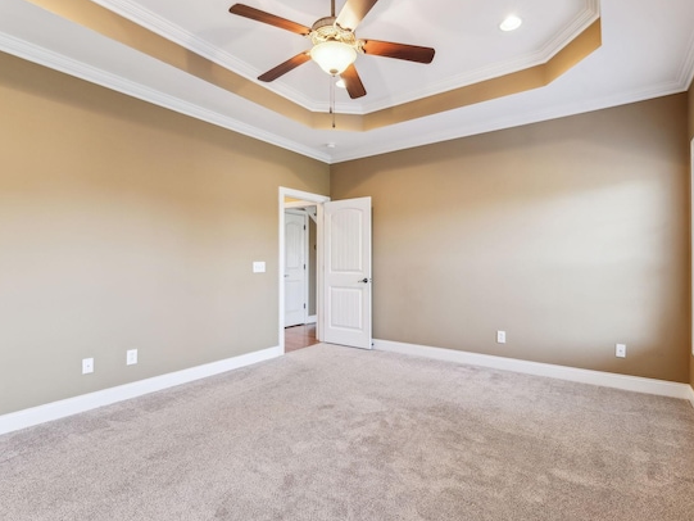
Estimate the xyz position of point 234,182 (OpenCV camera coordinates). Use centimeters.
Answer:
(-129, -89, 416)

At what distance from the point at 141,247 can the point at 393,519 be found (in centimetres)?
304

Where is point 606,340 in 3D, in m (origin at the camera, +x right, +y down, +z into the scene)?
(2.52, 0.78, 3.28)

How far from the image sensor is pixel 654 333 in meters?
3.06

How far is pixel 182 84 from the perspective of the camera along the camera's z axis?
3.26 m

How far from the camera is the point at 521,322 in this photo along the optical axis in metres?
3.76

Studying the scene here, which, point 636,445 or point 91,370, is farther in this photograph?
point 91,370

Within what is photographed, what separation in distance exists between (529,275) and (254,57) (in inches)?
137

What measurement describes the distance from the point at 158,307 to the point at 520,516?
3304mm

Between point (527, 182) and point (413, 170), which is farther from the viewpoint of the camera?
point (413, 170)

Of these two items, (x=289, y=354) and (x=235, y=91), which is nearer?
(x=235, y=91)

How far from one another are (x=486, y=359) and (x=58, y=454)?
3.81 meters

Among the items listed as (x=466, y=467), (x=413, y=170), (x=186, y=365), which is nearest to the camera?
(x=466, y=467)

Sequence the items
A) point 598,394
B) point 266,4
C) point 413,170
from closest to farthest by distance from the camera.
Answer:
point 266,4, point 598,394, point 413,170

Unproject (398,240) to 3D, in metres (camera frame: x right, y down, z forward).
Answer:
(0.71, -0.27, 4.74)

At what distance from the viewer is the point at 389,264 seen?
4.82 m

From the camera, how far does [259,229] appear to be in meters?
4.43

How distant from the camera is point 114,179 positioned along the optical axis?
320cm

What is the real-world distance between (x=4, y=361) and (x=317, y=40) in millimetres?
3111

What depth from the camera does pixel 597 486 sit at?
181cm

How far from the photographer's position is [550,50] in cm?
295

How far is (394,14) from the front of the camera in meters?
2.60

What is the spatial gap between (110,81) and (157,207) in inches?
43.0
